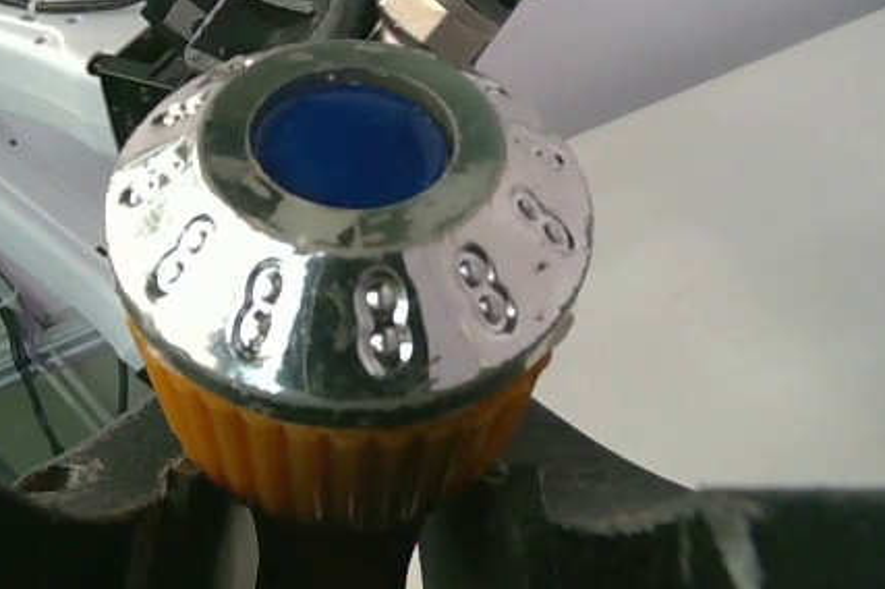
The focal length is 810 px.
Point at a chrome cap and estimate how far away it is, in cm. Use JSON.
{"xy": [326, 314], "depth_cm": 6.6}
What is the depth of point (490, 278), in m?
0.070
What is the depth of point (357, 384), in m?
0.065
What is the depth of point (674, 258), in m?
0.613
